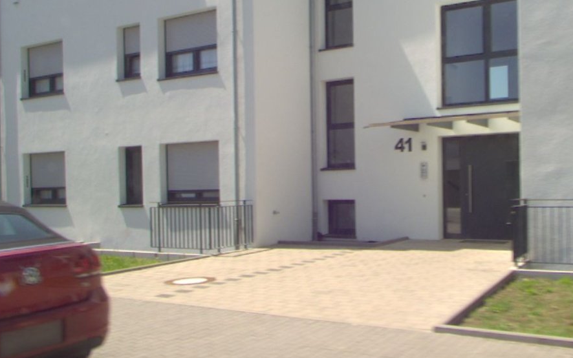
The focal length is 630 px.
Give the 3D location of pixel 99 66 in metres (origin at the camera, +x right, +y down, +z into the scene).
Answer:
(-4.71, -2.75, 16.45)

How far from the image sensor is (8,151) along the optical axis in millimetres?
18581

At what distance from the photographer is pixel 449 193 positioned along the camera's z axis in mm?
15467

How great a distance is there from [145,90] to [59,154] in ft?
12.5

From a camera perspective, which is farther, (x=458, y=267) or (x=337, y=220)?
(x=337, y=220)

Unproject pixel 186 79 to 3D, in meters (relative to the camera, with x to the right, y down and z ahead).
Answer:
(-2.27, -2.20, 14.76)

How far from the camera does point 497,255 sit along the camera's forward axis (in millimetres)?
11255

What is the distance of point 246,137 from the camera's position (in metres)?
13.8

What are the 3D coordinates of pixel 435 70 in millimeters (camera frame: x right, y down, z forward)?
(3315, -2311, 13956)

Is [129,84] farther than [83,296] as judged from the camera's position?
Yes

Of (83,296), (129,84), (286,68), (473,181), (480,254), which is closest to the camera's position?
(83,296)

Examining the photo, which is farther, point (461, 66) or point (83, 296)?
point (461, 66)

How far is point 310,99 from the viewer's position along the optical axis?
1551 centimetres

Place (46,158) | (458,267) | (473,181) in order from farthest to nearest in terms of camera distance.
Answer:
(46,158) > (473,181) > (458,267)

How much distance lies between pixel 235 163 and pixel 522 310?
8170 millimetres

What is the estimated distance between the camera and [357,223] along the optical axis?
1503 cm

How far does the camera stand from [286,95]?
48.1 ft

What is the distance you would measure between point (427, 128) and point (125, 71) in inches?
302

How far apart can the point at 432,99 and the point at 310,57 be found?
328 cm

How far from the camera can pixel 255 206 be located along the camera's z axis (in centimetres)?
1372

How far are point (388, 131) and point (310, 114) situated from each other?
204 cm

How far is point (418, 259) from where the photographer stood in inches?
435

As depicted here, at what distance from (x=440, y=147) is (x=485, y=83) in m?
1.64
